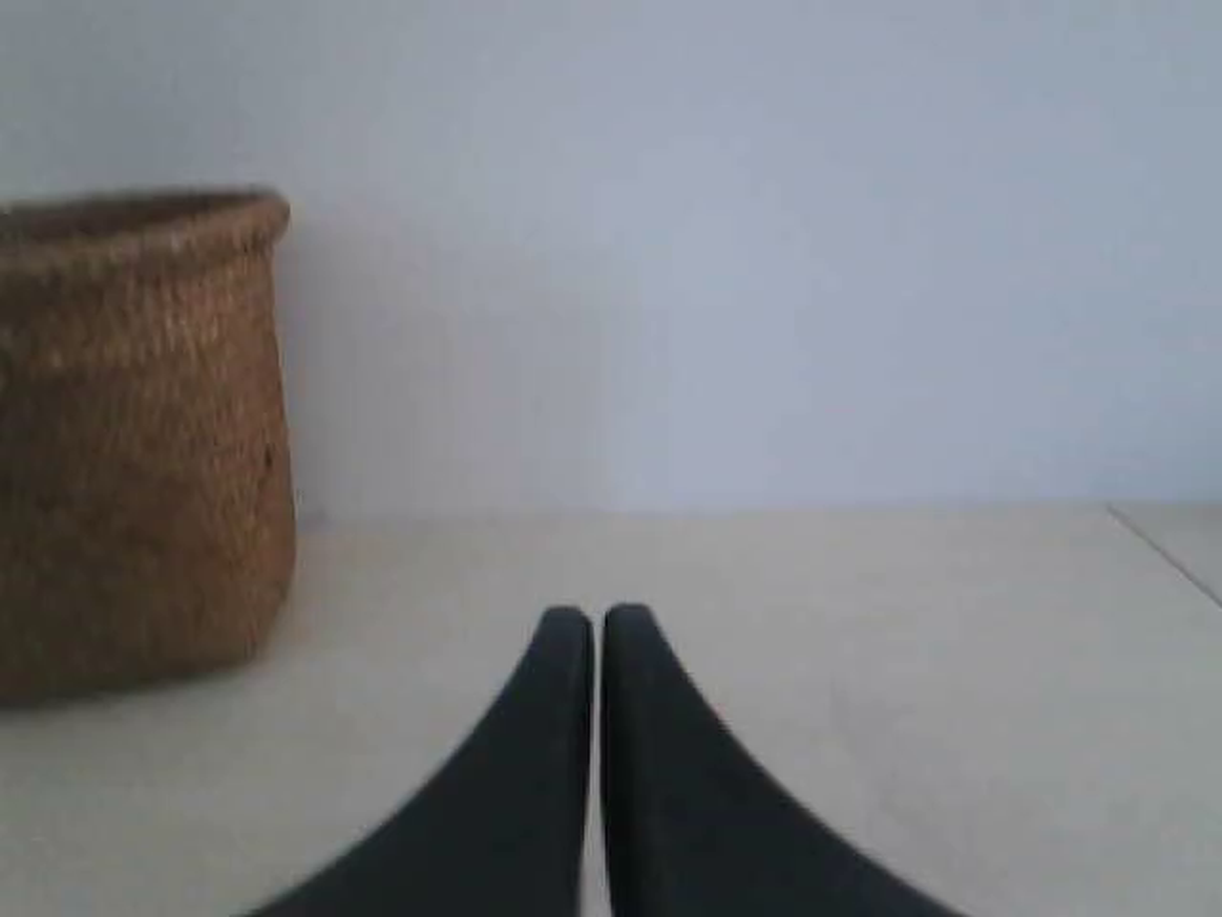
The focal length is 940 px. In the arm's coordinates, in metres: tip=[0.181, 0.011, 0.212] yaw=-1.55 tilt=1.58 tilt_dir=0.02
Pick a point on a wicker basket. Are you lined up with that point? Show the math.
Wicker basket: pixel (134, 440)
Going straight down, the gripper lands: below the image
Error right in the image ≈ -0.235 m
Error up in the image ≈ 0.336 m
Image right, in the arm's axes = (cos(yaw), sin(yaw)) = (cos(-1.55), sin(-1.55)) = (0.021, -1.000)
Image up, in the arm's axes = (-sin(yaw), cos(yaw)) = (1.000, 0.021)
Move = error right * image right + error up * image up = -0.235 * (0.021, -1.000) + 0.336 * (1.000, 0.021) = (0.331, 0.242) m
Goal = tip + move = (0.181, 0.011) + (0.331, 0.242) = (0.512, 0.253) m
Distance to move = sqrt(0.331^2 + 0.242^2) = 0.410 m
Lined up (within 0.02 m)? 0.410 >= 0.02, so no
